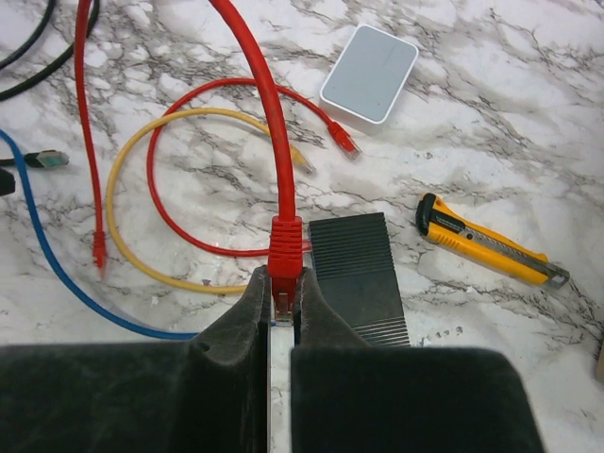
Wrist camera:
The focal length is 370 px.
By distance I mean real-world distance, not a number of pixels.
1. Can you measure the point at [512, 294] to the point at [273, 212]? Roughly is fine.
0.23 m
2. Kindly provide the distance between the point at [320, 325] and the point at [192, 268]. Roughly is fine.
0.26 m
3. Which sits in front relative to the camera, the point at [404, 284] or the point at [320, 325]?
the point at [320, 325]
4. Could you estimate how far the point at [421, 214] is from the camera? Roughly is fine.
0.33 m
